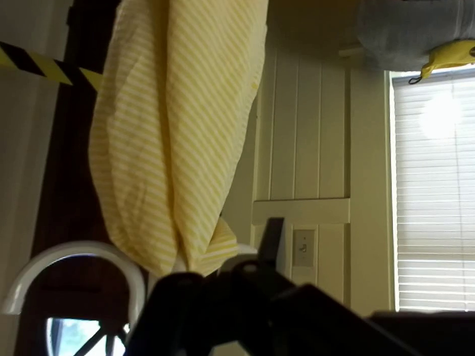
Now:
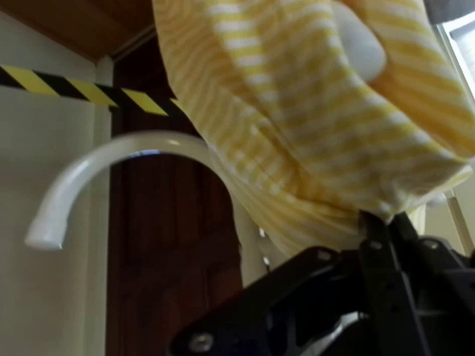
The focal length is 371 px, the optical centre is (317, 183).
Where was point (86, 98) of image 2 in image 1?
[43, 74]
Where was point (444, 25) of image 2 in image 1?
[390, 72]
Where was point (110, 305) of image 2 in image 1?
[36, 223]
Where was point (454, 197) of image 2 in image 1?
[349, 224]
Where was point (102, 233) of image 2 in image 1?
[40, 153]
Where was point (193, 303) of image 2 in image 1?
hidden
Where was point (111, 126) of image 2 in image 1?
[66, 45]
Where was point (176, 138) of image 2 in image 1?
[101, 249]
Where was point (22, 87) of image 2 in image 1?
out of view
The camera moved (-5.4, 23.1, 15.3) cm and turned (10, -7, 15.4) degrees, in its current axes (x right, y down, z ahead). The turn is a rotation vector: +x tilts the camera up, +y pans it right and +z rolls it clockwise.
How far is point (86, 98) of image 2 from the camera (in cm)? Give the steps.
In image 1: (43, 74)
Lens distortion: small
Without the rotation = (43, 74) rotated by (-10, 7, -15.4) degrees = (103, 209)
Parallax in y = 209 - 98 = 111 px
Pixels from centre = 209 - 183 = 26 px
Depth = (focal length * move down - pixels from centre * move ahead) / parallax = (371 * 23.1 - 26 * 15.3) / 111 = (8570.1 - 397.8) / 111 = 8172.3 / 111 = 73.6 cm
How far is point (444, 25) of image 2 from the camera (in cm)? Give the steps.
In image 1: (390, 72)
Lens distortion: small
Without the rotation = (390, 72) rotated by (-10, 7, -15.4) degrees = (410, 116)
Parallax in y = 116 - 25 = 91 px
Pixels from centre = 116 - 183 = -67 px
Depth = (focal length * move down - pixels from centre * move ahead) / parallax = (371 * 23.1 - (-67) * 15.3) / 91 = (8570.1 - (-1025.1)) / 91 = 9595.2 / 91 = 105.4 cm
